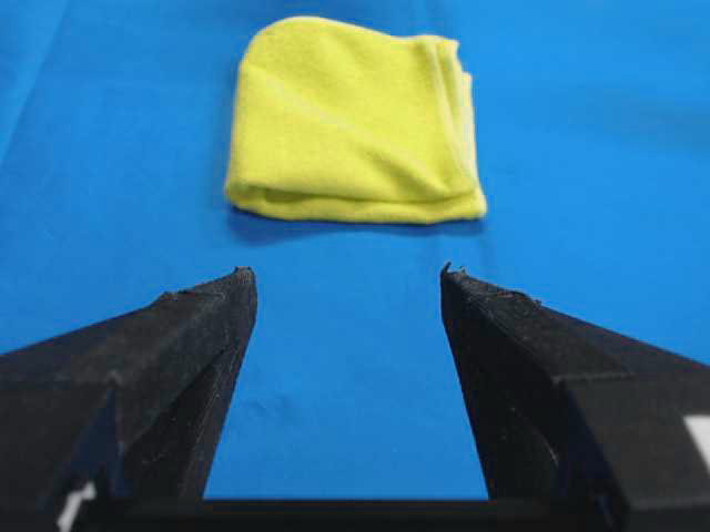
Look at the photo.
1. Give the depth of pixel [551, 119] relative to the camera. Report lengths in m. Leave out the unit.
0.462
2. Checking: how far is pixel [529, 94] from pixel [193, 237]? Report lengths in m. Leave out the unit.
0.246
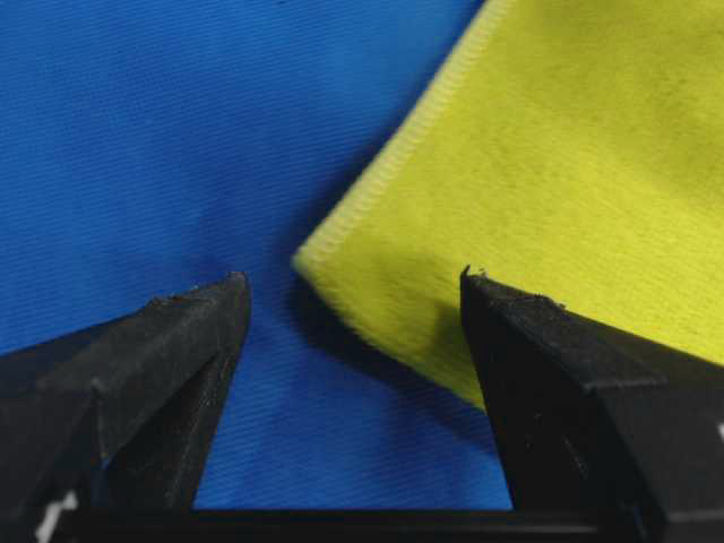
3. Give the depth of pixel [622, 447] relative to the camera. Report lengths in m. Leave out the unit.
0.088
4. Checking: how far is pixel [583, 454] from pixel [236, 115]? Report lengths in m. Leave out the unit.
0.116
